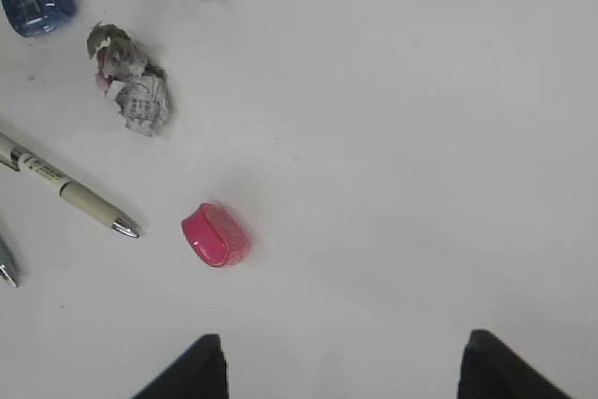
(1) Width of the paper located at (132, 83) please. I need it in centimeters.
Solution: Edge to edge, the paper located at (132, 83) spans 3.3 cm.
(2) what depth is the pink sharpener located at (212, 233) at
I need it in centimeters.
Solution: Seen from the camera, the pink sharpener located at (212, 233) lies at a depth of 29.8 cm.
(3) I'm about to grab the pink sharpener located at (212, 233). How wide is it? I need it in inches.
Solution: The estimated width of the pink sharpener located at (212, 233) is 1.5 in.
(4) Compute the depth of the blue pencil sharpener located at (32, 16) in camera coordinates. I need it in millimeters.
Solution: Seen from the camera, the blue pencil sharpener located at (32, 16) lies at a depth of 316 mm.
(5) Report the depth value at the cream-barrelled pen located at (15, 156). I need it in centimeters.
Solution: The camera sees the cream-barrelled pen located at (15, 156) at a depth of 33.5 cm.
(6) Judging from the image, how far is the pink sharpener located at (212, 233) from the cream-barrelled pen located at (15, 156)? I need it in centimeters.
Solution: The distance of the pink sharpener located at (212, 233) from the cream-barrelled pen located at (15, 156) is about 14.7 cm.
